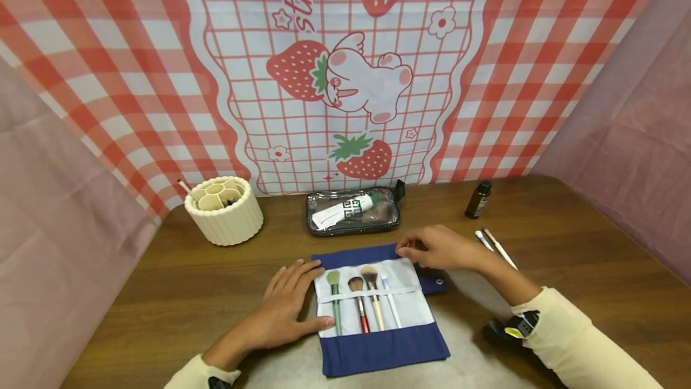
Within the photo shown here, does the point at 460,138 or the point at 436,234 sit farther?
the point at 460,138

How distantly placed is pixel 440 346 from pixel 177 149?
2.033 ft

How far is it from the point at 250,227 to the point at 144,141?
0.278 meters

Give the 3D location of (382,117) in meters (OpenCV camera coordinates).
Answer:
(0.075, -0.169, 0.516)

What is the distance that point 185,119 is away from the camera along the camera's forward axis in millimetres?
488

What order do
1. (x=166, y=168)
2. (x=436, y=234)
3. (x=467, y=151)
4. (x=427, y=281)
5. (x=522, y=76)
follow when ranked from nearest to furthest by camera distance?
1. (x=436, y=234)
2. (x=427, y=281)
3. (x=522, y=76)
4. (x=166, y=168)
5. (x=467, y=151)

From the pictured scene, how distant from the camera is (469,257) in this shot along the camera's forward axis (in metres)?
0.372

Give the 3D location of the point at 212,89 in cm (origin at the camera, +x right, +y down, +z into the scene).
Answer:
(-22.7, -19.9, 44.6)

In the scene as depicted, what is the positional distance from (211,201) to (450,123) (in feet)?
1.720

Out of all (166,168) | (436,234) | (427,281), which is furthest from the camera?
(166,168)

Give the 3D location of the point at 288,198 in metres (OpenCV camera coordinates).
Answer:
(-0.145, 0.012, 0.671)

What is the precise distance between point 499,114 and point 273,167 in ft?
1.707

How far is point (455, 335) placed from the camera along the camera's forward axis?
1.314 feet

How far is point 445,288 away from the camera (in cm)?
45.5

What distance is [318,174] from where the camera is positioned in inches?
24.57

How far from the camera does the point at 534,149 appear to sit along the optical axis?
2.118 feet

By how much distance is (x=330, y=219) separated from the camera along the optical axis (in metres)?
0.568

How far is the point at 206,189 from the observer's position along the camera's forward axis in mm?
507

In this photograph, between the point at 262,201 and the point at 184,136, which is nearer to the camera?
the point at 184,136

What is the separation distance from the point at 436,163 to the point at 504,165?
0.182 metres

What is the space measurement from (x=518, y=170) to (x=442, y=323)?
1.669ft

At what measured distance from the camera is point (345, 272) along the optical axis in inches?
19.03

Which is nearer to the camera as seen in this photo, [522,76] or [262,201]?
[522,76]
